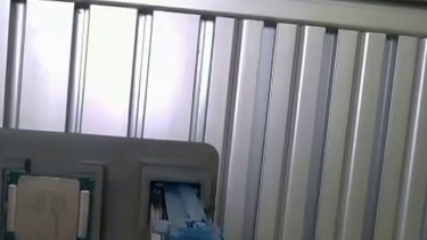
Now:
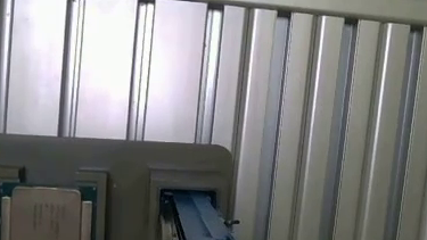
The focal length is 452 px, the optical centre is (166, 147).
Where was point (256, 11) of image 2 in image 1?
[245, 22]
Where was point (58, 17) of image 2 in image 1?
[65, 27]
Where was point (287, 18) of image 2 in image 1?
[273, 28]
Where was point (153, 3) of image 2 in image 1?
[151, 15]
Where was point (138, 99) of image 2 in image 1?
[138, 100]
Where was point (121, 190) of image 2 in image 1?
[119, 182]
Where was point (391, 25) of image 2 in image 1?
[368, 34]
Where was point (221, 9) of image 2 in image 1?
[213, 20]
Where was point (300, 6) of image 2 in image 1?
[284, 17]
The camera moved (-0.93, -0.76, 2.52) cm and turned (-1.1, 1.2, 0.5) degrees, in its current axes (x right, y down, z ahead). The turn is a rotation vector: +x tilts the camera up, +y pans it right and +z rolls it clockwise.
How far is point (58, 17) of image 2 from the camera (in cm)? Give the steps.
Match in image 1: (65, 27)
Lens distortion: small
Corrected for the turn = (65, 27) rotated by (1.1, -1.2, -0.5) degrees = (53, 18)
Shift in x = 53 − 58 = -5 px, too small to triangulate
Estimated depth ≈ 24.9 cm
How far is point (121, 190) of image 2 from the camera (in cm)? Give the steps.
Match in image 1: (119, 182)
Lens distortion: small
Corrected for the turn = (119, 182) rotated by (1.1, -1.2, -0.5) degrees = (110, 174)
Shift in y = 174 − 190 = -16 px
Pixels from centre = 174 − 147 = 27 px
Depth = (focal length × move down − pixels from centre × move ahead) ÷ shift = (452 × (-0.76) − 27 × 2.52) ÷ (-16) = (-343.52 − 68.04) ÷ (-16) = -411.56 ÷ (-16) = 25.7 cm
